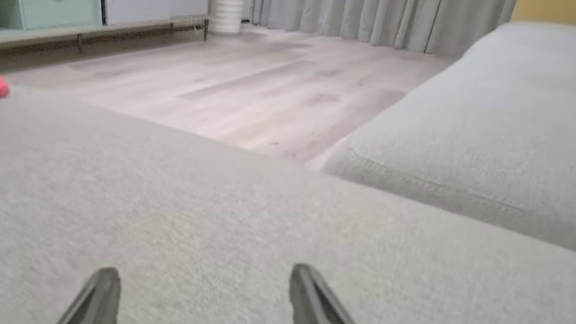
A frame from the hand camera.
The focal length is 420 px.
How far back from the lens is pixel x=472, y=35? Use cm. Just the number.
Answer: 346.9
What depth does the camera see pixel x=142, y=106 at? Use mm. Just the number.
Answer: 1665
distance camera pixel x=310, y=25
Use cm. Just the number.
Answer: 396.0
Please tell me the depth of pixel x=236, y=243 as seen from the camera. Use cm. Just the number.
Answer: 21.4
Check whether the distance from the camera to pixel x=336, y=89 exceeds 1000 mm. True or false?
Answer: true
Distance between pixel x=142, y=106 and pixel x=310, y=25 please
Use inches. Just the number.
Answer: 101.4
